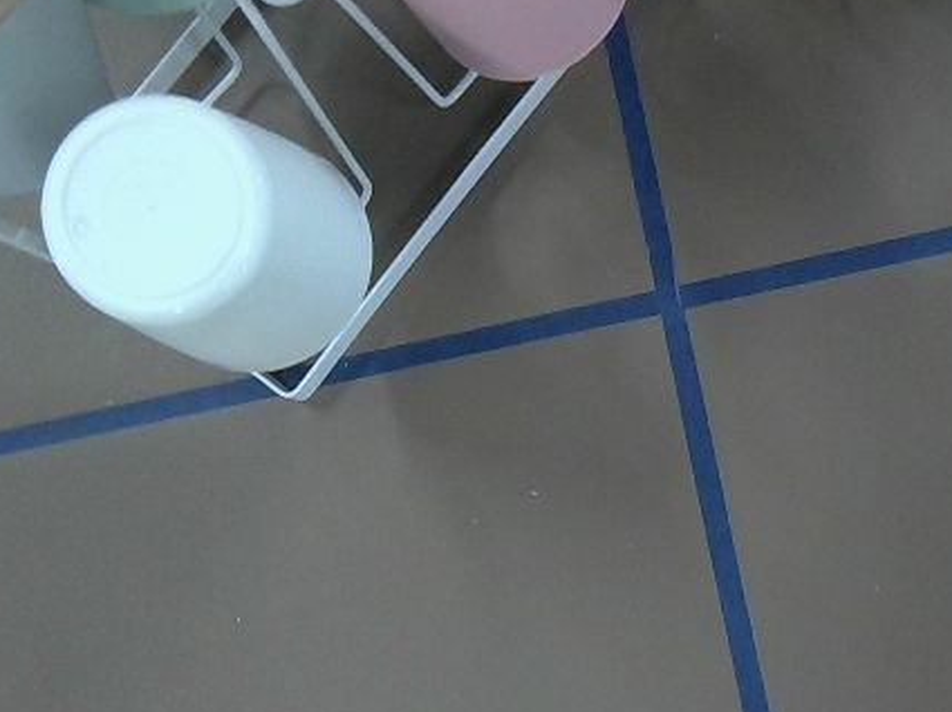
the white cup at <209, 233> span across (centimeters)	6
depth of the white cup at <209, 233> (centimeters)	25
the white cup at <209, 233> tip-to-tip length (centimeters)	9
